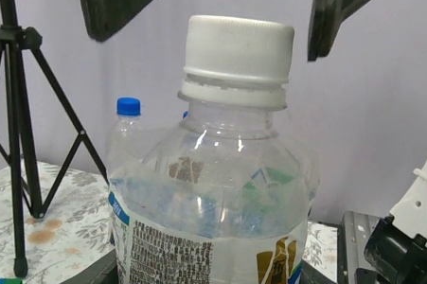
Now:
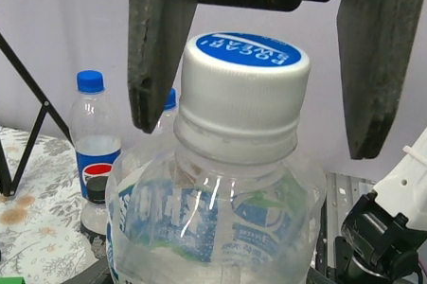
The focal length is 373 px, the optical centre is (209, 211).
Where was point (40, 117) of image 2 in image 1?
[74, 147]
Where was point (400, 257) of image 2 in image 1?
[426, 277]
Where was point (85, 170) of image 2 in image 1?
hidden
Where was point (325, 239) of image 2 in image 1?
[345, 272]
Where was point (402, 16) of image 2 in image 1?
moved
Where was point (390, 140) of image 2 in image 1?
[407, 179]
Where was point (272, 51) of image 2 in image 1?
moved
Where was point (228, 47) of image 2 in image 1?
moved
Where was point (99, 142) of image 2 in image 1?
hidden
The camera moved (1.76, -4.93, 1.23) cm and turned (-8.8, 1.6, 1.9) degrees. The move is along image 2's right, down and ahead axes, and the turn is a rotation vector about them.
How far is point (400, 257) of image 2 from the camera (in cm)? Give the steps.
Same point in image 1: (426, 277)
Lens distortion: small
With the camera's turn undone = (426, 277) rotated by (8.8, -1.6, -1.9) degrees = (411, 212)
Disparity in y = 212 - 257 = -45 px
Pixels from centre = 212 - 211 = 1 px
Depth = (focal length × move down - pixels from centre × move ahead) / disparity = (373 × (-4.93) - 1 × 1.23) / (-45) = (-1838.89 - 1.23) / (-45) = -1840.12 / (-45) = 40.9 cm
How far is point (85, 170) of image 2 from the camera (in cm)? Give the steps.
Same point in image 1: hidden, so can't triangulate
Depth by eye ≈ 48.9 cm
